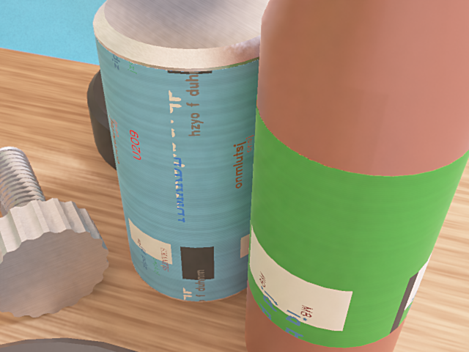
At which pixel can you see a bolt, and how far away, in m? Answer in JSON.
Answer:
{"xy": [43, 244], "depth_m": 0.208}

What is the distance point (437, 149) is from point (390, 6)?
0.120 ft

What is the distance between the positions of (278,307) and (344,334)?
22 mm

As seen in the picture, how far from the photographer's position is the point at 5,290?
0.21 meters

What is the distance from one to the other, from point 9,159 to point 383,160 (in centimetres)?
19.2

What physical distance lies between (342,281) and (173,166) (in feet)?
0.22

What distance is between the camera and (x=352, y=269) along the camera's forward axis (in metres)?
0.15

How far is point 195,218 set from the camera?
0.20 m

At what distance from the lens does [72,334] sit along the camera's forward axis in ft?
0.75

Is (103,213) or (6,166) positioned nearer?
(6,166)

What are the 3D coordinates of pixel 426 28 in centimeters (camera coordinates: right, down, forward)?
(3.8, -3.0, 11.0)

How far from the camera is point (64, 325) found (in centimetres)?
23.1

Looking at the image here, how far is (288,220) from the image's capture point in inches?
6.00

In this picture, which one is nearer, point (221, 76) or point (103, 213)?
point (221, 76)

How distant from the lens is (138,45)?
6.40 inches

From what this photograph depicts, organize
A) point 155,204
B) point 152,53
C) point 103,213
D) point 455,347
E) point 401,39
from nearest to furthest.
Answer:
1. point 401,39
2. point 152,53
3. point 155,204
4. point 455,347
5. point 103,213

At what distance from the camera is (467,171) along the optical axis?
0.31 m

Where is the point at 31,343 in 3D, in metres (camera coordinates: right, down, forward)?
(-0.075, 0.062, 0.204)
